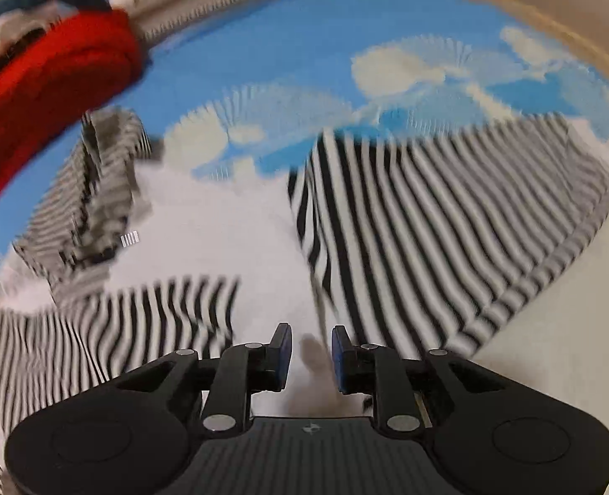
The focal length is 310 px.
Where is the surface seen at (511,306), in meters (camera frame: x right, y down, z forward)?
(0.146, 0.041, 0.184)

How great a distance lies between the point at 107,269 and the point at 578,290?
1.438ft

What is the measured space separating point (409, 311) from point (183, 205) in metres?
0.234

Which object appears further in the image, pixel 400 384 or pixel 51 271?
pixel 51 271

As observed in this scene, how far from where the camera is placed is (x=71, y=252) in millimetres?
292

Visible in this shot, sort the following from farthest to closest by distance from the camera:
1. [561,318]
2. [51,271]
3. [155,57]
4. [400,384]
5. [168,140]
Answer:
1. [155,57]
2. [168,140]
3. [51,271]
4. [561,318]
5. [400,384]

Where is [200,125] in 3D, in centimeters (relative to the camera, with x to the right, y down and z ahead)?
(-14.1, -16.6, 38.5)

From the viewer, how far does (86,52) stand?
452mm

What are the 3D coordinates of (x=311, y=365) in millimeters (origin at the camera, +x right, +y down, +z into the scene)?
(5, 78, 198)

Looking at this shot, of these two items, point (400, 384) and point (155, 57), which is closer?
point (400, 384)

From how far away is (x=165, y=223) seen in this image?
295mm

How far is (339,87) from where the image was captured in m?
0.363

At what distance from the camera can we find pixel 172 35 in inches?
28.12

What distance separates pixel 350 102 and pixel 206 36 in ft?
1.808

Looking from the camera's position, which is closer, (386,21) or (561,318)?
(561,318)

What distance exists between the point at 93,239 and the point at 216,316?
0.635ft

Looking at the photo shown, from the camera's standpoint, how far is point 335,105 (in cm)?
34.1

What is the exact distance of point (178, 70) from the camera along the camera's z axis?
53.5 centimetres

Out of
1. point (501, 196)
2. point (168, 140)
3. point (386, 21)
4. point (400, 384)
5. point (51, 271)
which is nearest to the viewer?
point (400, 384)

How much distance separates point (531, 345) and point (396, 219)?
0.142m

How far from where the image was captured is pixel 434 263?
0.216 meters

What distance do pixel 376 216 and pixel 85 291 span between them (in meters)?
0.303

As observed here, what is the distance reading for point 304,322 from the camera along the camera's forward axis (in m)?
0.215
